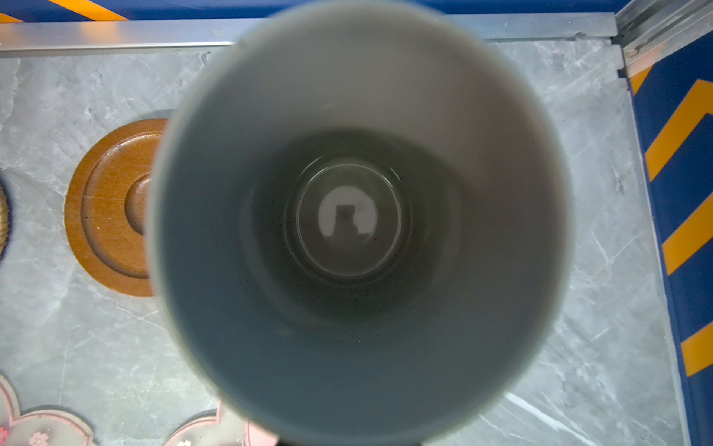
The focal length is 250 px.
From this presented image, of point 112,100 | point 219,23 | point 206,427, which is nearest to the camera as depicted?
point 206,427

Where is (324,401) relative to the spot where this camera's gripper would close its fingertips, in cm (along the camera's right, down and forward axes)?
(-0.5, -0.8, -3.3)

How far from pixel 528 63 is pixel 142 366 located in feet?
1.126

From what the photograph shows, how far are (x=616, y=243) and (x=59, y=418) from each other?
0.390m

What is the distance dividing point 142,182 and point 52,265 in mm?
78

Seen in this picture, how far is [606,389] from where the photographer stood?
0.567 feet

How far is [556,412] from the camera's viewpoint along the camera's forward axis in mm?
170

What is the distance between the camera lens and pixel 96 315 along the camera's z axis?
0.164 meters

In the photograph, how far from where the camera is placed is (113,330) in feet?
0.535

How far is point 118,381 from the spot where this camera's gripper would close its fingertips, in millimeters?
167

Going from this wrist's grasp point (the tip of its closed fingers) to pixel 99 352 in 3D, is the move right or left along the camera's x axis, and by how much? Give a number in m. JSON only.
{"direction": "left", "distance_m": 0.159}

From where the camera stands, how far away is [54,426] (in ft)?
0.509

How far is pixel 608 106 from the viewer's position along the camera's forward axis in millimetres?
196

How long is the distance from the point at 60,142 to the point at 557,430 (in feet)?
1.274

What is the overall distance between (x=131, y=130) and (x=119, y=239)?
0.223ft

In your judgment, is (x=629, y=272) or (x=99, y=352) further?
(x=629, y=272)

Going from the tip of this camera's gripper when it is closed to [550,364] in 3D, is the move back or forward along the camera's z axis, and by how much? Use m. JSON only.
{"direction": "forward", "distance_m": 0.079}

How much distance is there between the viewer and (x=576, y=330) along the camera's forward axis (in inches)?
6.94

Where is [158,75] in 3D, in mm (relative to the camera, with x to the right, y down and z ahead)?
(-138, -95, 182)

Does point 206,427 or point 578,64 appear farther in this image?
point 578,64

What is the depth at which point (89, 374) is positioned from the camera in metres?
0.160

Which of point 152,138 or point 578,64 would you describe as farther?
point 578,64

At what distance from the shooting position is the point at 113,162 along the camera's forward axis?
0.542 ft

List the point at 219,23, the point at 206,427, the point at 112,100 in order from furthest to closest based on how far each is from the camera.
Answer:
the point at 219,23 → the point at 112,100 → the point at 206,427

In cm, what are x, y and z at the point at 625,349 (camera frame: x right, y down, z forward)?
(19.6, 8.8, 17.6)

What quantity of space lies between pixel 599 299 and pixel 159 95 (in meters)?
0.345

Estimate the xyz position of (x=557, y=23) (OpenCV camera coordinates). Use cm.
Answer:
(18.3, -15.7, 21.8)
